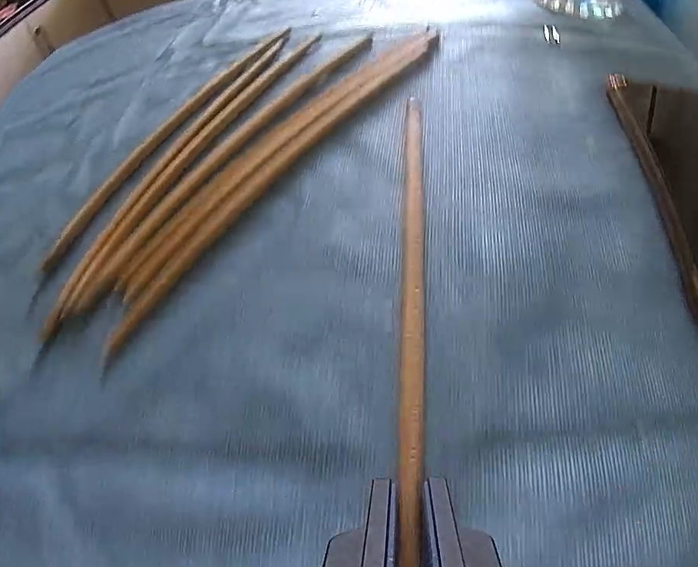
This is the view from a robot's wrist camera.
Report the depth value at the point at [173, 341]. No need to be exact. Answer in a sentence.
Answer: The camera is 17 cm from the point at [173, 341].
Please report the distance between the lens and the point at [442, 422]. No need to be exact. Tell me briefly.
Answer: 13 cm.
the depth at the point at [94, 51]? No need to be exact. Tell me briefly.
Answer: Looks like 44 cm.
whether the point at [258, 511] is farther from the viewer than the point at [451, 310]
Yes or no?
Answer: No.
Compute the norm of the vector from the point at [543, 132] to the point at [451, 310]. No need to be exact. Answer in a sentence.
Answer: My estimate is 11 cm.
